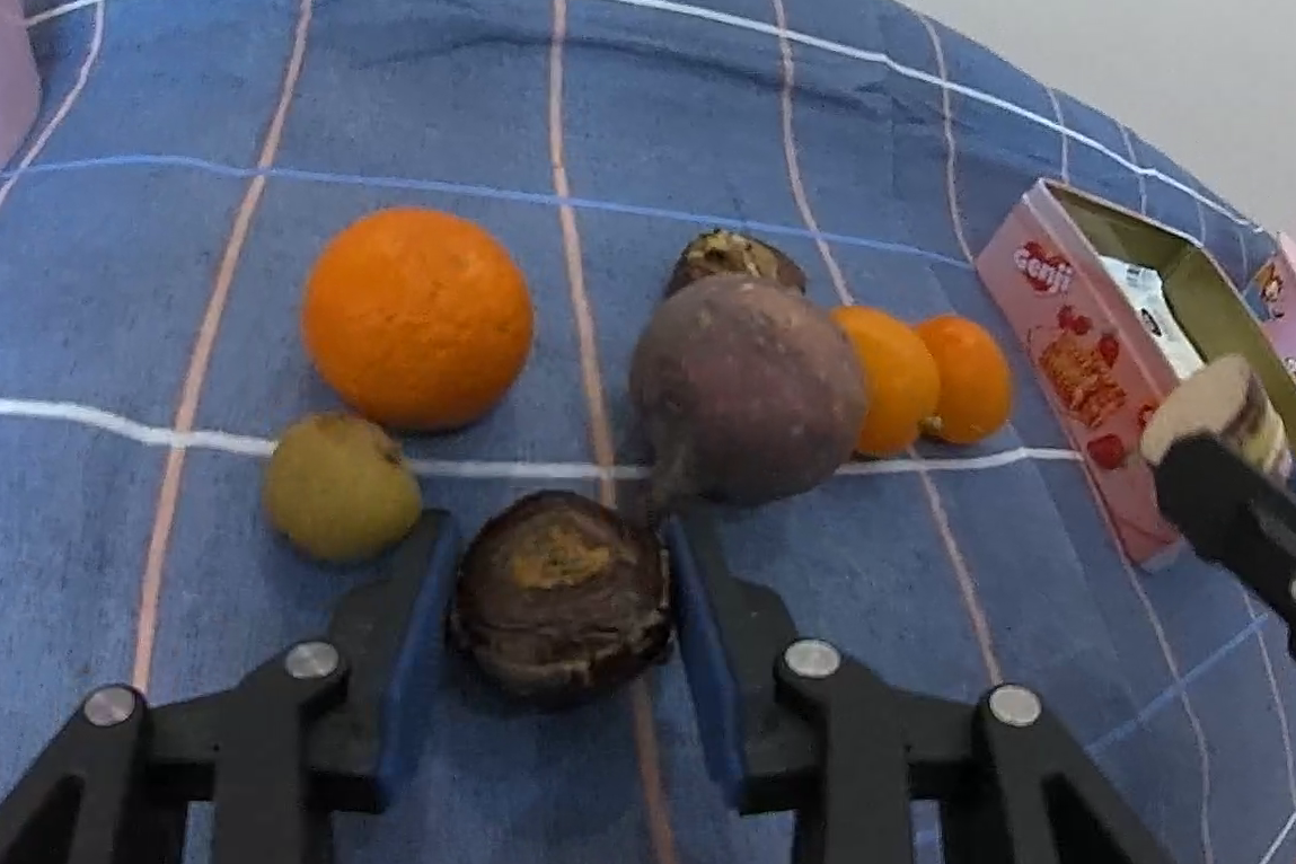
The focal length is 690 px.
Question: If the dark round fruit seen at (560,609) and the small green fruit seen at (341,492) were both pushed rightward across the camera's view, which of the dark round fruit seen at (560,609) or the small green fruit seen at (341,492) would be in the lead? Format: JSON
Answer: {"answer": "the dark round fruit"}

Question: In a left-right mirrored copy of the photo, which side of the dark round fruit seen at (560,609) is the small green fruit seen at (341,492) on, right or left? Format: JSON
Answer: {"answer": "right"}

